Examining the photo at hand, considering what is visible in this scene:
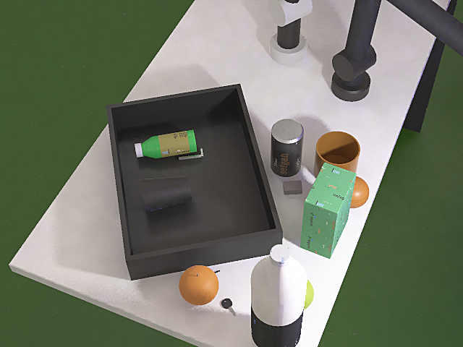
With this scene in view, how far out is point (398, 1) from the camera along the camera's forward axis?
4.621ft

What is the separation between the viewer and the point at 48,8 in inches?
116.57

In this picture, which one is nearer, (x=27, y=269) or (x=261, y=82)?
(x=27, y=269)

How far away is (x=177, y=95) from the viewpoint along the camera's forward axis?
5.188ft

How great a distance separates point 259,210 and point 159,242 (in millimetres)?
215

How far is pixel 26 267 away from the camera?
4.645 feet

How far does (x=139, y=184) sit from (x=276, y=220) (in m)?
0.326

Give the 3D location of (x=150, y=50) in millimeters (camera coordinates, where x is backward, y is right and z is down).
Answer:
(-2792, -316, -477)

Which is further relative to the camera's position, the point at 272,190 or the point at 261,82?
the point at 261,82

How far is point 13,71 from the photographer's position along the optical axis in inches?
107.96

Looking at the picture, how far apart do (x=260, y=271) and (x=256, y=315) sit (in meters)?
0.105

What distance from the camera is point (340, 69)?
5.268ft

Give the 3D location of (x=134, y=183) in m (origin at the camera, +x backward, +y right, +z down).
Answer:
(-1.529, -0.206, 0.021)

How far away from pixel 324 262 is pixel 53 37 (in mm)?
1841

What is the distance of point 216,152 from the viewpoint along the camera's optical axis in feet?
5.162

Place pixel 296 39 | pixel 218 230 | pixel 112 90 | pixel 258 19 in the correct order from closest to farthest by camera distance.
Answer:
pixel 218 230
pixel 296 39
pixel 258 19
pixel 112 90

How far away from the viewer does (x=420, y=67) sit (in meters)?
1.719
